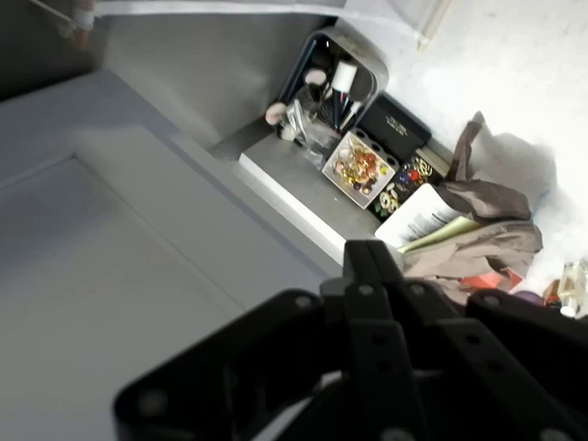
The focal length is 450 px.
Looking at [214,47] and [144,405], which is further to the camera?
[214,47]

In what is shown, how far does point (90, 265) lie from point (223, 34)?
14.49 inches

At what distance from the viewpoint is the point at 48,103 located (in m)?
0.330

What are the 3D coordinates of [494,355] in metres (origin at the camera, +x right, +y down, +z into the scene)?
(0.041, 0.028, 0.094)

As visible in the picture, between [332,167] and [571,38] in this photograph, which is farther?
[332,167]

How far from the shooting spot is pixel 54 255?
0.260 m

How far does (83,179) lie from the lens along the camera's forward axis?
0.299 metres

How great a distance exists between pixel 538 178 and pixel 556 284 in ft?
0.635

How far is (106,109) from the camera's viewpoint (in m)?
0.347

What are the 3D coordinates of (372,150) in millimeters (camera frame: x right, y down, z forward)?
(137, -123, 790)

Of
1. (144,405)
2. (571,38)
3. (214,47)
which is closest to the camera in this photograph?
(144,405)

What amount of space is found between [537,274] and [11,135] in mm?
808

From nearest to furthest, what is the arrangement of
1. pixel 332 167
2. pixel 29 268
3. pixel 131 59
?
pixel 29 268, pixel 131 59, pixel 332 167

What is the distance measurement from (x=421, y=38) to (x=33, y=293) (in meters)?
0.663

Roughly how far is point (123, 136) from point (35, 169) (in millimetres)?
68

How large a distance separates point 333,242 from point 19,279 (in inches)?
23.58

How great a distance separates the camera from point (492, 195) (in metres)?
0.664

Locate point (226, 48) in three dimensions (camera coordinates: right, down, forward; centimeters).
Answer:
(-8.5, -21.8, 56.9)

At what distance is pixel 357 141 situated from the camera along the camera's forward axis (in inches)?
31.33

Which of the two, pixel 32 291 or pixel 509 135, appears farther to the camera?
pixel 509 135

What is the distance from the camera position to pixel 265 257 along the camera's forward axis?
0.319 metres

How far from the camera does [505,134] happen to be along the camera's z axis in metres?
0.715

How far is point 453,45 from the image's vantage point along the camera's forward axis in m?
0.690
